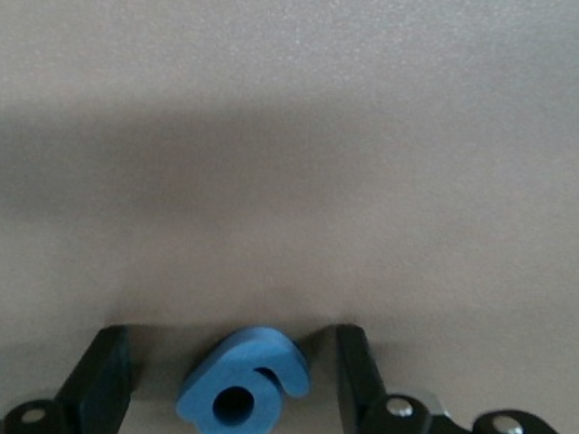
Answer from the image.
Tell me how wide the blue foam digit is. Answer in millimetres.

approx. 32mm

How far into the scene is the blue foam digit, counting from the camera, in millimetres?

approx. 142mm

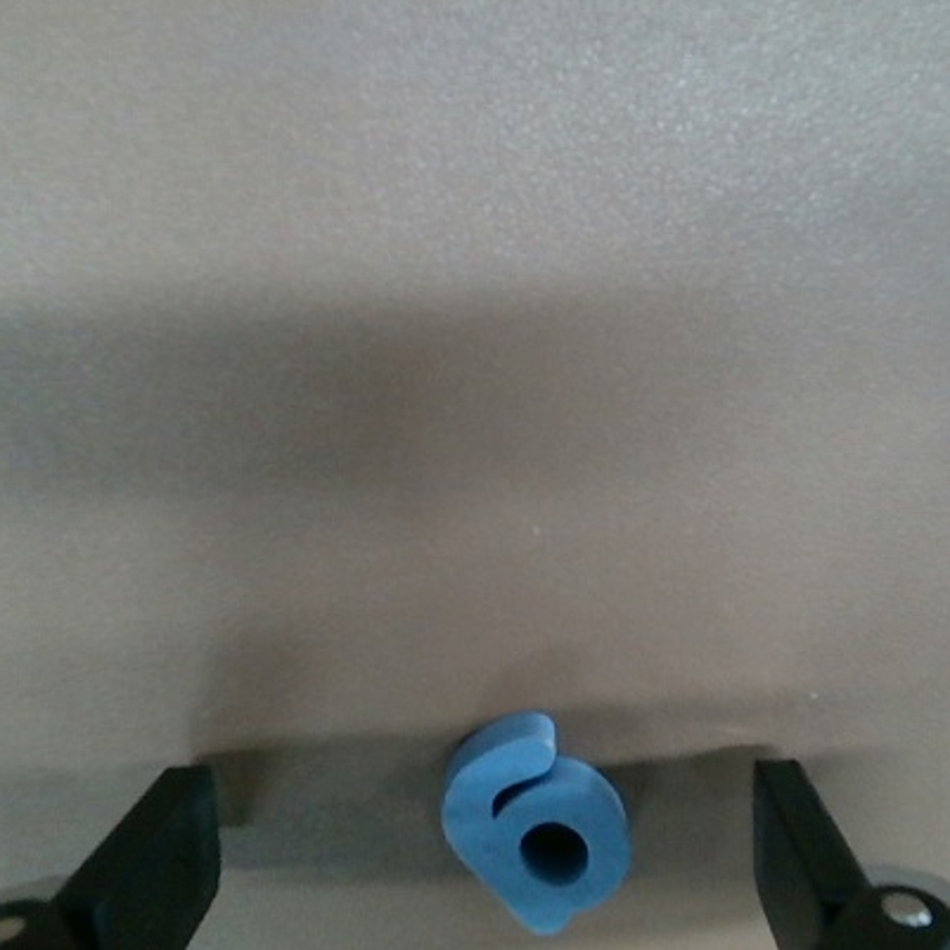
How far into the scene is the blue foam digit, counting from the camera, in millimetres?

approx. 139mm

